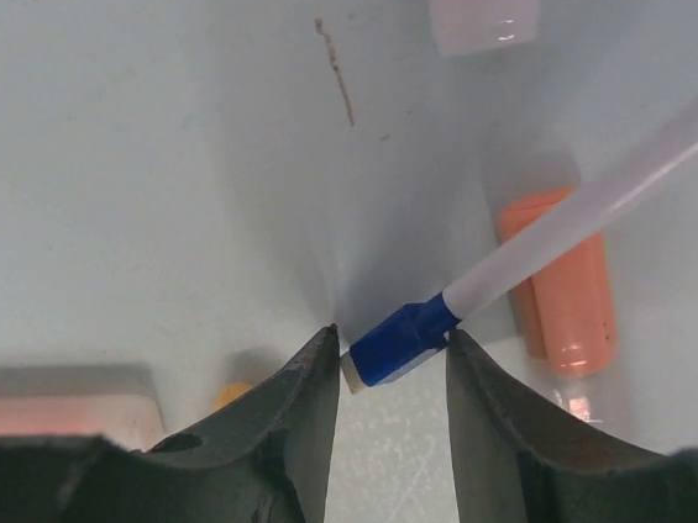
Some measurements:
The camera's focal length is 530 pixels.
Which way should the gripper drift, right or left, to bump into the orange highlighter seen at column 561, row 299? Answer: right
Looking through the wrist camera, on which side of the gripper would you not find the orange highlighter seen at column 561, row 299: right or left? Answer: left
